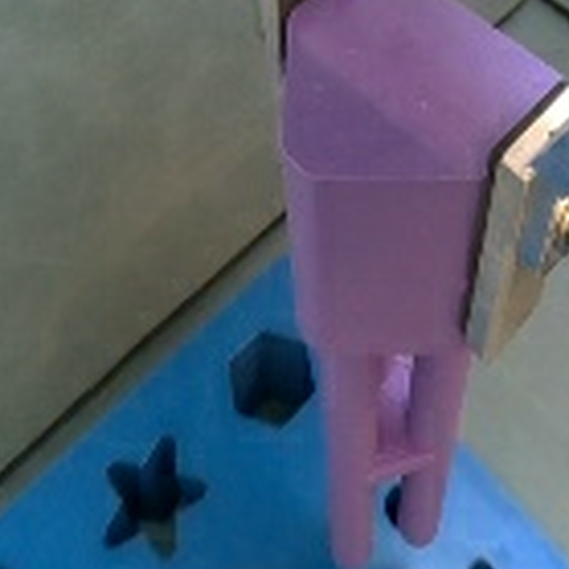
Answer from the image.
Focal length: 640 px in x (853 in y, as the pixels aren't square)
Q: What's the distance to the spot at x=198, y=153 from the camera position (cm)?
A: approximately 40.0 cm
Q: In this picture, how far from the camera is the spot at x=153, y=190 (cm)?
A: approximately 38.5 cm
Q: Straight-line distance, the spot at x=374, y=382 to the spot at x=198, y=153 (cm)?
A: approximately 26.6 cm
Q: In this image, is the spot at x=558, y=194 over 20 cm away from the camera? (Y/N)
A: N
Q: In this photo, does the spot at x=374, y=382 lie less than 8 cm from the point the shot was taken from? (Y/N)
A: N
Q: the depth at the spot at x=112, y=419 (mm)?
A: approximately 303 mm
